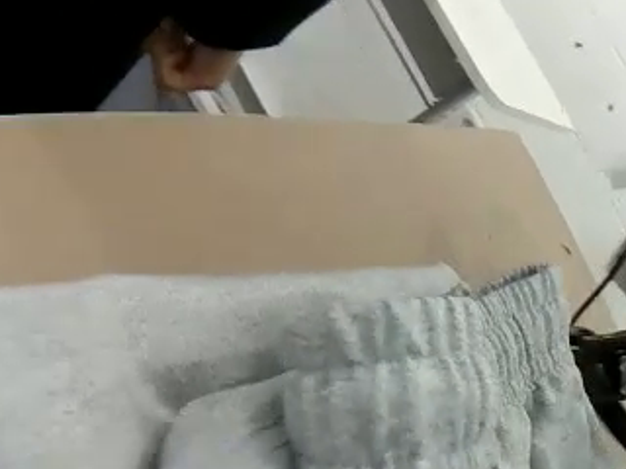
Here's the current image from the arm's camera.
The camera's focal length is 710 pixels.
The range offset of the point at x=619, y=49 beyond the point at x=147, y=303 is one hundred forty-four centimetres.
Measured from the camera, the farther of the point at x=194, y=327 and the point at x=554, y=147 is the point at x=554, y=147.
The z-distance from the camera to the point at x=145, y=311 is eighteen centimetres.
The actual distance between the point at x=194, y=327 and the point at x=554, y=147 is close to one hundred sixty-seven centimetres.
